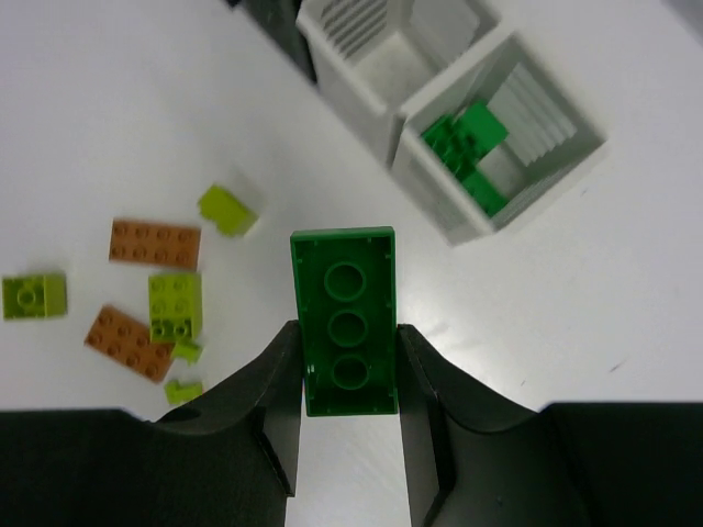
[request] Sweeping your eyes right to left across the picture, which one do you see second, the green brick near column 343, row 266 or the orange brick near column 121, row 337?
[reply] The orange brick.
[request] Suppose a sound pulse were emitted from the camera. Which would it hit later, the green brick near column 343, row 266 or the orange brick near column 121, row 337?
[reply] The orange brick.
[request] To check whether a tray fits between them, you run a ruler from the green brick near column 343, row 266 toward the orange brick near column 121, row 337. Which way in the picture does it point, right or left?
[reply] Left.
[request] Would the orange brick near column 121, row 337 need a longer hook than the green brick near column 343, row 266 to pull it in to the camera?
[reply] Yes.
[request] Of right or left, which half of the picture contains the white bin near column 547, row 147?
[reply] Right.
